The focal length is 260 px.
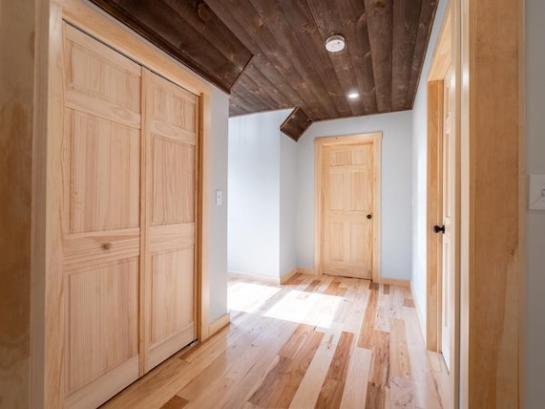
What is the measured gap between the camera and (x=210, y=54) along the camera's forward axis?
1985mm

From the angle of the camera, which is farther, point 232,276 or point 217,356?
point 232,276

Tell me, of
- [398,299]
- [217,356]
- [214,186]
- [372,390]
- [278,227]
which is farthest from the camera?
[278,227]

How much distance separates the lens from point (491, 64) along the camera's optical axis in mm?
795

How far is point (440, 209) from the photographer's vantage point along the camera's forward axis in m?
1.93

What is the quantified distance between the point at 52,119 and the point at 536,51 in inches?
71.3

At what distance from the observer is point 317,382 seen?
1587mm

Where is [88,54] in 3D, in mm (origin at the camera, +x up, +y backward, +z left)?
(749, -1359, 920)

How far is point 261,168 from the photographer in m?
3.62

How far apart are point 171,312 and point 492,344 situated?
1.79 meters

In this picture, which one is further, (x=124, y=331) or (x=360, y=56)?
(x=360, y=56)

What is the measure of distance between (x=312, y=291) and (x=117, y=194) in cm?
245

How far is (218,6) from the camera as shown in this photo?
1.68 m

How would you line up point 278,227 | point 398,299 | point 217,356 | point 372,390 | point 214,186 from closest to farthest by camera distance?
point 372,390 → point 217,356 → point 214,186 → point 398,299 → point 278,227

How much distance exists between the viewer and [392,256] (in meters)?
3.46

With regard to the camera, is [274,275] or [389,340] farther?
[274,275]

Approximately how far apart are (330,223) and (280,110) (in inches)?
69.8

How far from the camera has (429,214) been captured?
6.46 feet

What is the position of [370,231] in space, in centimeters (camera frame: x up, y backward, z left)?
(-39, -366, -140)

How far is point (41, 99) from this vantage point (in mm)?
509

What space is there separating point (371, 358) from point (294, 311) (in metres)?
0.97

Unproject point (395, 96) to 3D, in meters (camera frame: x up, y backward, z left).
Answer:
(1.24, -2.98, -1.43)

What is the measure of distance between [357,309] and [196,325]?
160cm
